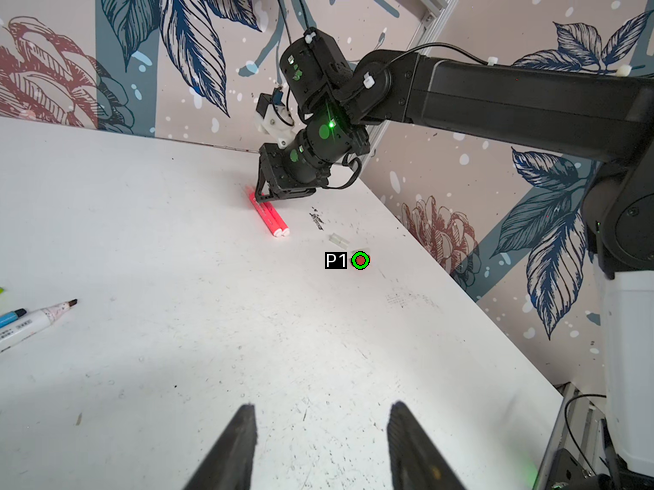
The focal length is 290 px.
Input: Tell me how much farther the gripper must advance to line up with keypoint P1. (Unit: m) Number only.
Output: 0.400
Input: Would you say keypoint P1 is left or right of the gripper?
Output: right
